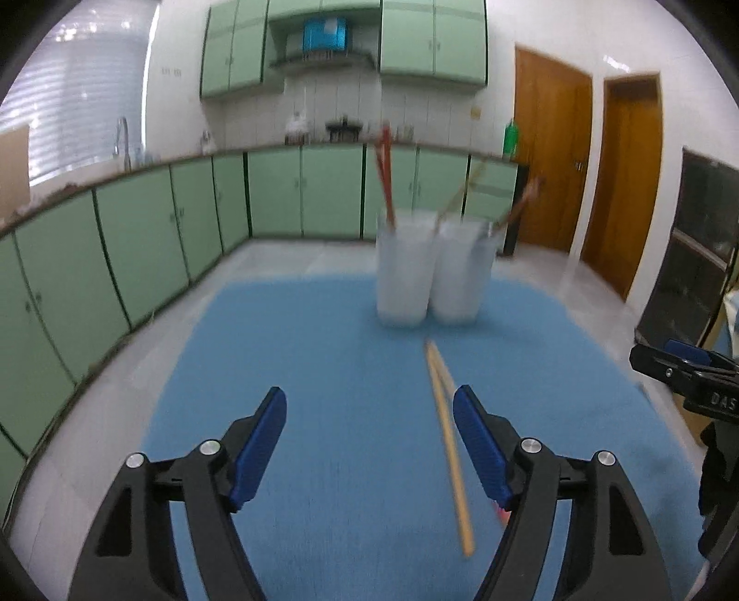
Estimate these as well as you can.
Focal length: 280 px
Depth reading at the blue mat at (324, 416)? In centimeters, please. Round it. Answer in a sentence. Looking through the camera, the blue mat at (324, 416) is about 23 cm away.
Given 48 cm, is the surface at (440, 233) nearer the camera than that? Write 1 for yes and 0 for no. 1
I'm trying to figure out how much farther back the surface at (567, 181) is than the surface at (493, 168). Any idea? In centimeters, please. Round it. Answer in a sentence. Depth-wise, the surface at (567, 181) exceeds the surface at (493, 168) by 32 cm.
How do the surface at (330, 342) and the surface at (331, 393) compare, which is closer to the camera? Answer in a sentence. Checking the surface at (330, 342) against the surface at (331, 393), the one with less depth is the surface at (331, 393).
